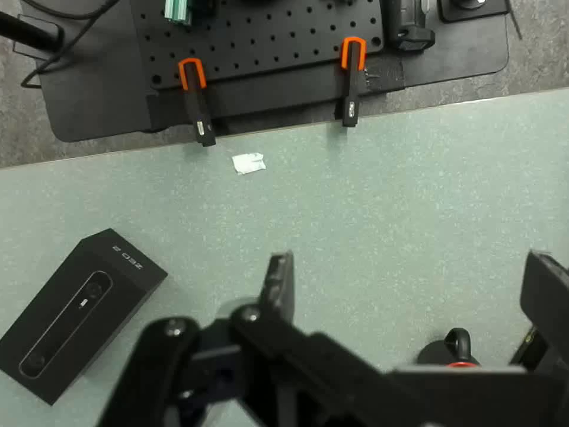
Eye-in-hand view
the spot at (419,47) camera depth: 54.4 cm.
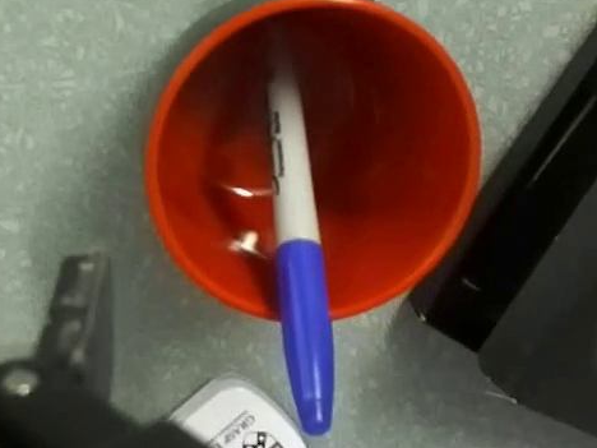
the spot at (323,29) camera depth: 29.1 cm.
